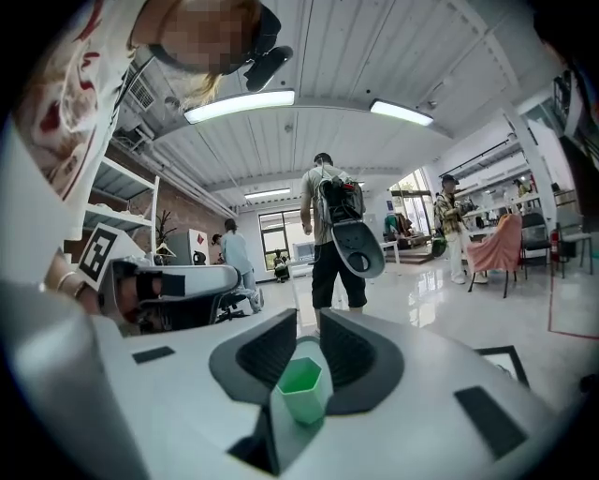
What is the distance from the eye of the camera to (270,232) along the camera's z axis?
4796 millimetres

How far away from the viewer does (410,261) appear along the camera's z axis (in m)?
3.477

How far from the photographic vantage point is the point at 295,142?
2.369 metres

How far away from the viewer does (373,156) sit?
118.79 inches

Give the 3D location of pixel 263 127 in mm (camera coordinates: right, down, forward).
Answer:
(-661, -1777, 1858)

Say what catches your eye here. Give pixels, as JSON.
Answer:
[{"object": "cup", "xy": [302, 386]}]

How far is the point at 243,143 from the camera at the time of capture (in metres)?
2.123

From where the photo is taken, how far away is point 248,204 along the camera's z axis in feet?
15.383

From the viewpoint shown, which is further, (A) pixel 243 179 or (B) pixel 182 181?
(A) pixel 243 179

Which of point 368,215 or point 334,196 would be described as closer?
point 334,196

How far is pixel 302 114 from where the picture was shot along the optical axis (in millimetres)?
1750

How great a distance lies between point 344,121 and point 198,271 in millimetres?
2830

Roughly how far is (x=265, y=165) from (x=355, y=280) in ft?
9.746

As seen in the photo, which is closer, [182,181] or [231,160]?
[182,181]

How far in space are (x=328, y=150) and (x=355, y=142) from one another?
1.900 feet

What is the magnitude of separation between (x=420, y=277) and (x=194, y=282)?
3257 mm

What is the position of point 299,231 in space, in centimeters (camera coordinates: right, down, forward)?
(-20.1, -25.9, 481.8)

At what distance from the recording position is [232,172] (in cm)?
285.4
